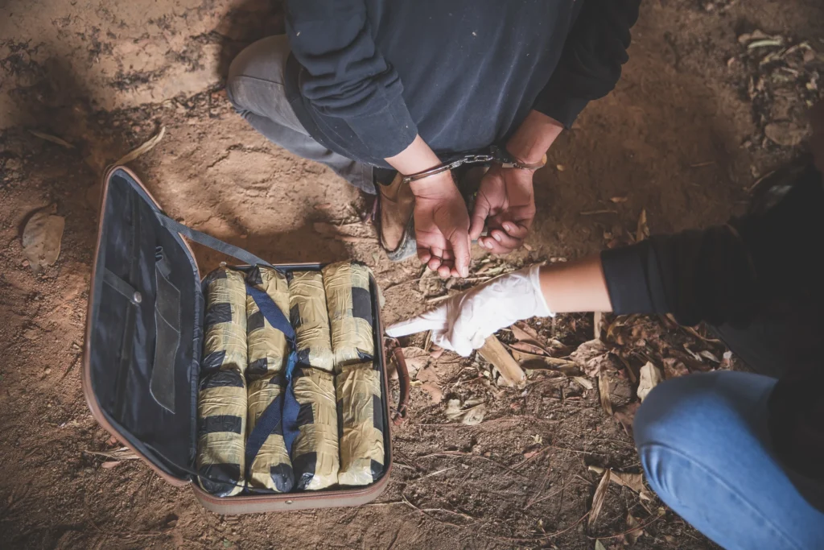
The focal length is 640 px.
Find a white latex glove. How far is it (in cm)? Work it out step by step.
Position in the image: (480, 311)
Endpoints: (389, 336), (540, 289)
Apparent size = sqrt((540 - 389)**2 + (336 - 289)**2) = 158 px
Physical size ~ 17.8 cm
Depth = focal length * physical size / apparent size = 640 * 17.8 / 158 = 72.1 cm
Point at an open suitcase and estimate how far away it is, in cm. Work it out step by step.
Position in the image: (169, 354)
Endpoints: (105, 176), (290, 508)
Apparent size = sqrt((290 - 105)**2 + (508 - 176)**2) = 380 px
Physical size ~ 38.0 cm
Depth = focal length * physical size / apparent size = 640 * 38.0 / 380 = 64.0 cm
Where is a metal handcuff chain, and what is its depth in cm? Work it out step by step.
Position in the image: (477, 159)
Endpoints: (403, 177), (545, 156)
Apparent size = sqrt((545 - 403)**2 + (177 - 156)**2) = 144 px
Physical size ~ 18.5 cm
Depth = focal length * physical size / apparent size = 640 * 18.5 / 144 = 82.2 cm
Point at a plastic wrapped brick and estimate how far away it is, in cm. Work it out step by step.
Position in the image: (221, 433)
Endpoints: (220, 495), (224, 370)
Apparent size = sqrt((224 - 220)**2 + (495 - 370)**2) = 125 px
Physical size ~ 12.9 cm
Depth = focal length * physical size / apparent size = 640 * 12.9 / 125 = 66.0 cm
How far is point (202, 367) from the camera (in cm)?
70.7
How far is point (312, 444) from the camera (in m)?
0.660
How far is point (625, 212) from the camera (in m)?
0.974
